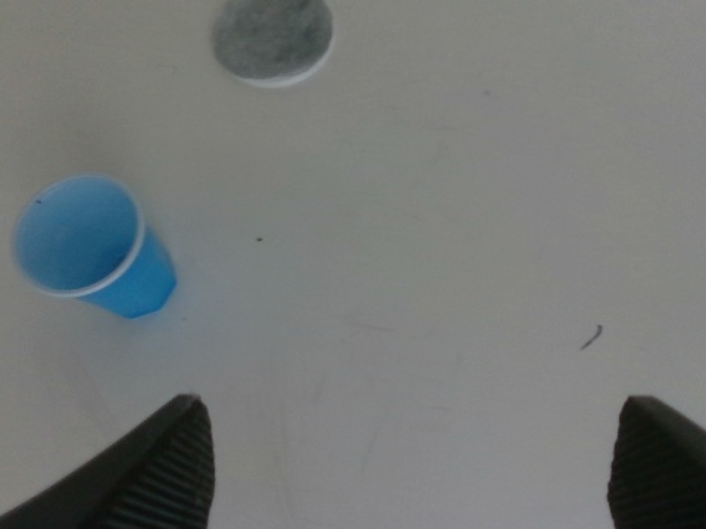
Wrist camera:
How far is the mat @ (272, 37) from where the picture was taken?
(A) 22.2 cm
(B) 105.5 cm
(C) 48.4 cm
(C) 48.4 cm
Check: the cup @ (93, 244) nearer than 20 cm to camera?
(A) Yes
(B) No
(B) No
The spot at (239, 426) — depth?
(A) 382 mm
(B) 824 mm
(A) 382 mm
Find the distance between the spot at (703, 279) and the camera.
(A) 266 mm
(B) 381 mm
(B) 381 mm
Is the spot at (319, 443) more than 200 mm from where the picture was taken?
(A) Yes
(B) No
(A) Yes
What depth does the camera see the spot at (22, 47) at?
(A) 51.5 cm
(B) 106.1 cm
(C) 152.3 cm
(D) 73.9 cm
(A) 51.5 cm
